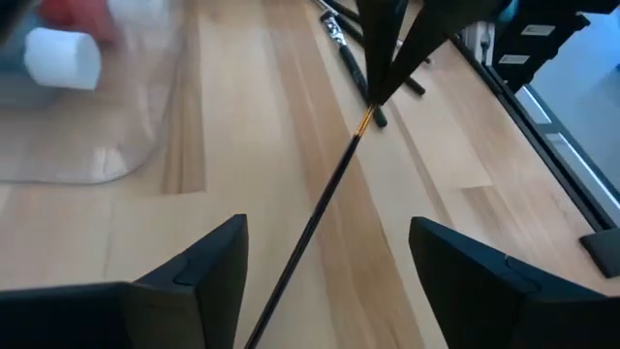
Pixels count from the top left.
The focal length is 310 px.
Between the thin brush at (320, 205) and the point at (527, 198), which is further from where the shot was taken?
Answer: It would be the point at (527, 198).
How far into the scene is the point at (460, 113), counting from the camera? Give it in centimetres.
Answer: The depth is 24 centimetres.
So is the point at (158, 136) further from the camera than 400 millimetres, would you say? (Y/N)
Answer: N
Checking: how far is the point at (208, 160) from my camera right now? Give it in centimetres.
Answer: About 17 centimetres from the camera.
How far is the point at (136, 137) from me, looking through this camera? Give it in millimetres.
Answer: It's 173 millimetres away.
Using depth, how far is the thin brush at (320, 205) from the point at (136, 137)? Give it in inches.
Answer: Close to 4 inches.
